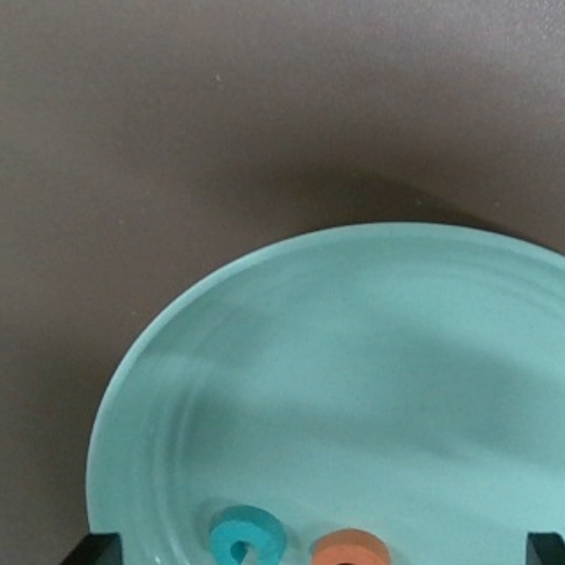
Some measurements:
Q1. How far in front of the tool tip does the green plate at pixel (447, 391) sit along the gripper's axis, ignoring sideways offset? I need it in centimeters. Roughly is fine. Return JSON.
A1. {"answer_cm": 5}

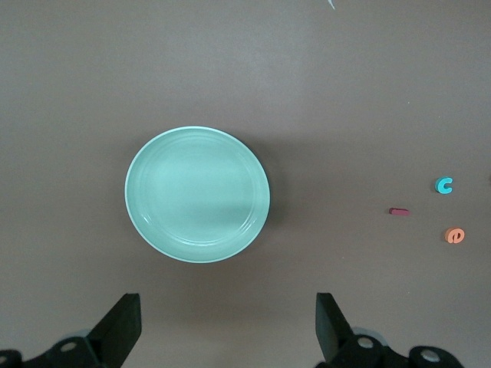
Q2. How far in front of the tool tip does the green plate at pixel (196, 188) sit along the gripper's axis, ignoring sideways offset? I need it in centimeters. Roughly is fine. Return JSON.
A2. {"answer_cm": 27}

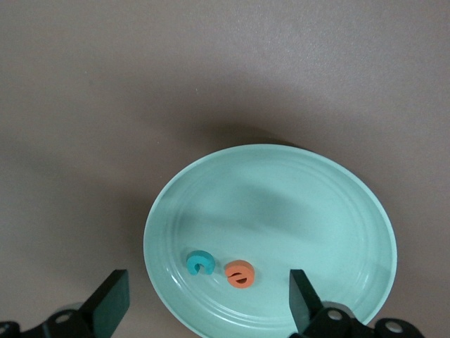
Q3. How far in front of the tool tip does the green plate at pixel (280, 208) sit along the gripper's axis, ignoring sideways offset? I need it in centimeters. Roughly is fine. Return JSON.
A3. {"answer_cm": 6}

